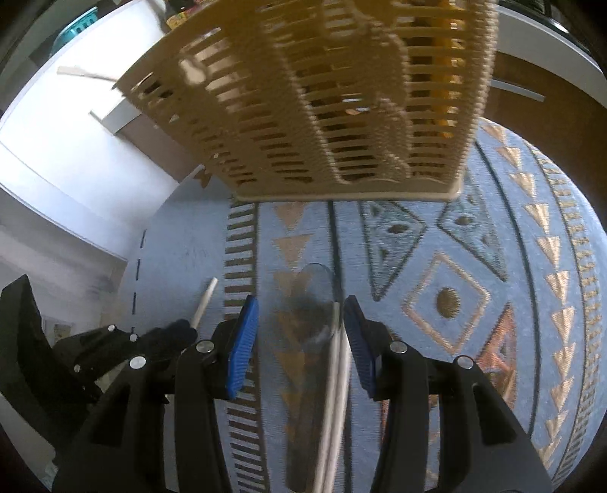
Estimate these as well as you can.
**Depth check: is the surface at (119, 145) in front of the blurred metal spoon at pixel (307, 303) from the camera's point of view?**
No

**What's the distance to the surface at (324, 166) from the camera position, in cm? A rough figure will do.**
13 cm

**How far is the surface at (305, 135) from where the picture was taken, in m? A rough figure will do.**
0.11 m

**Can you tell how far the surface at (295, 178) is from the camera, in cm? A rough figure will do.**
15 cm

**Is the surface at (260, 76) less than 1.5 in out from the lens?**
No

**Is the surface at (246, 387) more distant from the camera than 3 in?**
Yes

